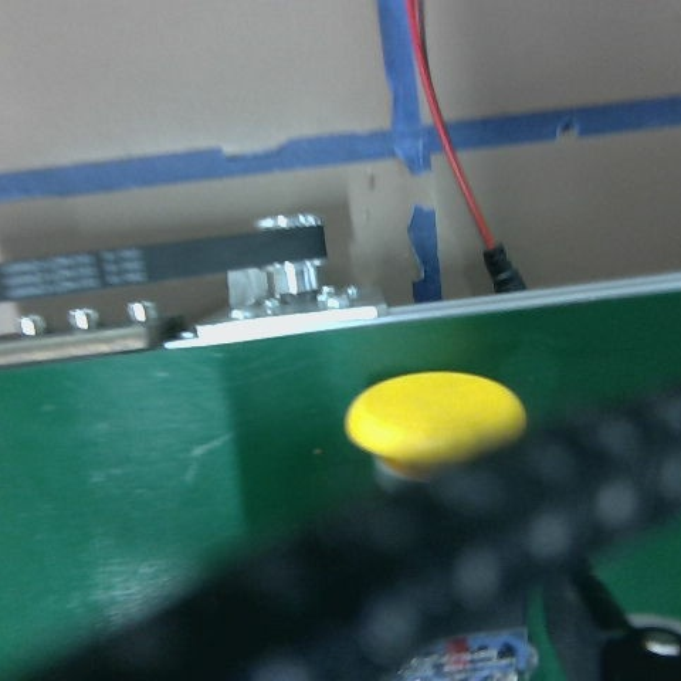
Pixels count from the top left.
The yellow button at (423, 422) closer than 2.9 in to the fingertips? yes
